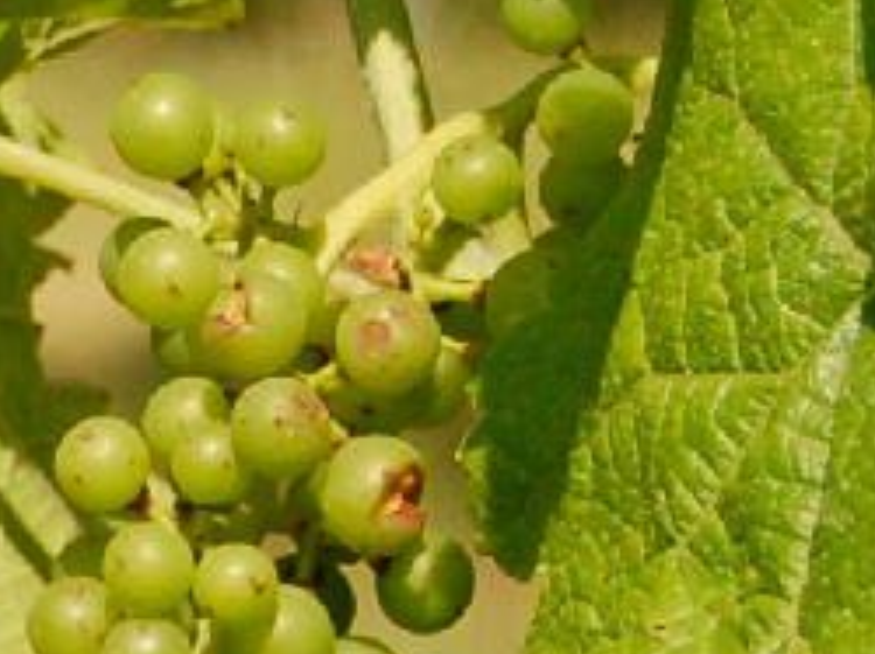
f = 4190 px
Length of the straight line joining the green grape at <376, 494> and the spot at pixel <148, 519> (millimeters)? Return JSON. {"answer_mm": 27}
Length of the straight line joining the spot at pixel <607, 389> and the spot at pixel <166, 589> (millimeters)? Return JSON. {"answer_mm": 49}
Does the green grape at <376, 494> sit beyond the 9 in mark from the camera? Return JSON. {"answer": true}
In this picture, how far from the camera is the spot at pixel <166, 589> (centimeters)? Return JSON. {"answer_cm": 41.3}
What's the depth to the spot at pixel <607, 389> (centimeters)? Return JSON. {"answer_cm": 40.0}
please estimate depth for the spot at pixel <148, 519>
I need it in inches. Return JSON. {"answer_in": 16.8}
